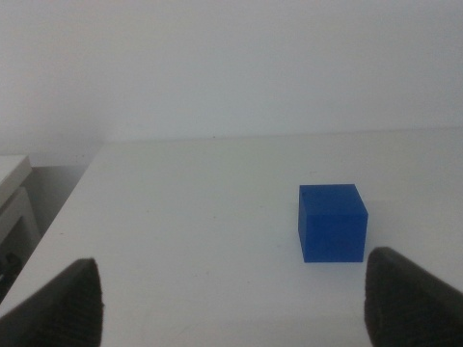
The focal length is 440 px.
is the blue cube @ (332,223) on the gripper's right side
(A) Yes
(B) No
(A)
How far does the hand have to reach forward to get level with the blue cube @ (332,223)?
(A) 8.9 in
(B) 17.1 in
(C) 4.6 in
(A)
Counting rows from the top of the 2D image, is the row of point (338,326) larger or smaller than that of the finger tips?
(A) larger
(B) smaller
(A)
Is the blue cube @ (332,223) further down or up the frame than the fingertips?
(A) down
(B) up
(B)
